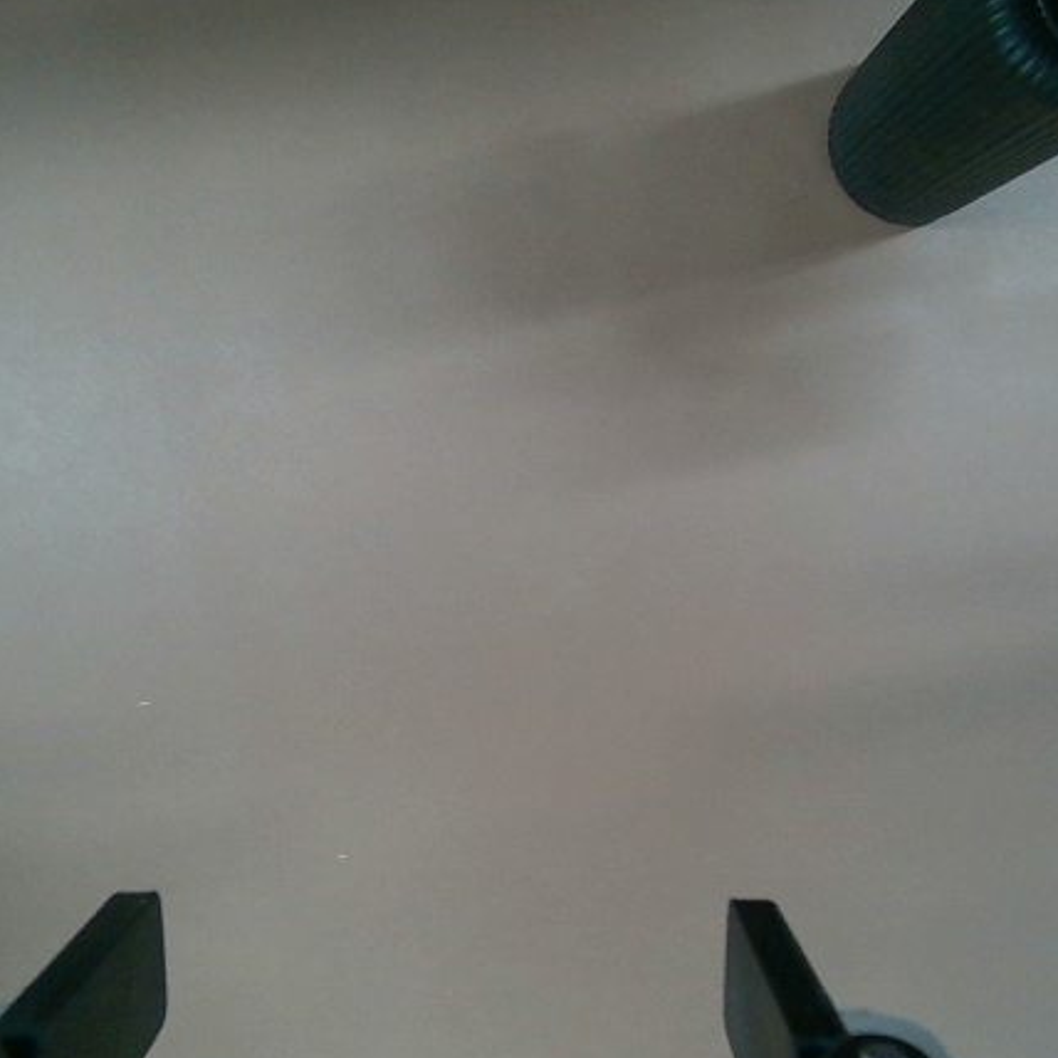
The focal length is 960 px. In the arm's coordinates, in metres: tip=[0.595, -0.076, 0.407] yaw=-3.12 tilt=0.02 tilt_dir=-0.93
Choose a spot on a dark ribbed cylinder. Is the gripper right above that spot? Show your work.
Dark ribbed cylinder: at (992, 77)
Where the gripper would land: (502, 608)
Gap right in the picture ≈ 0.200 m
Gap up in the picture ≈ 0.234 m
Picture right, in the arm's axes = (cos(yaw), sin(yaw)) = (cos(-3.12), sin(-3.12)) = (-1.000, -0.022)
Picture up, in the arm's axes = (-sin(yaw), cos(yaw)) = (0.022, -1.000)
Move = gap right × picture right + gap up × picture up = 0.200 × (-1.000, -0.022) + 0.234 × (0.022, -1.000) = (-0.195, -0.238) m
Goal = tip + move = (0.595, -0.076) + (-0.195, -0.238) = (0.400, -0.314) m
Length of the move = √((-0.195)² + (-0.238)²) = 0.308 m
Lined up (within 0.02 m)? 0.308 ≥ 0.02, so no
